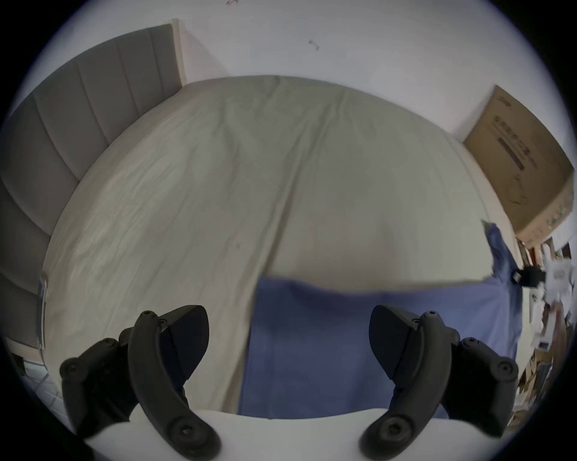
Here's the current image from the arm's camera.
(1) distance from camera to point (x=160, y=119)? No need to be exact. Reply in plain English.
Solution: Point (x=160, y=119) is at a depth of 12 in.
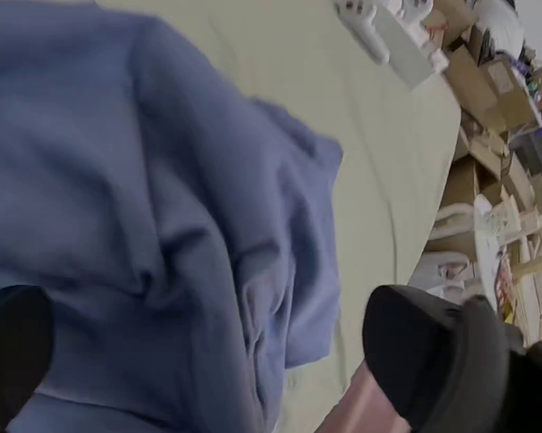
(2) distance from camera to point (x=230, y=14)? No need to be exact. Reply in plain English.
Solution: Point (x=230, y=14) is at a depth of 10 in.
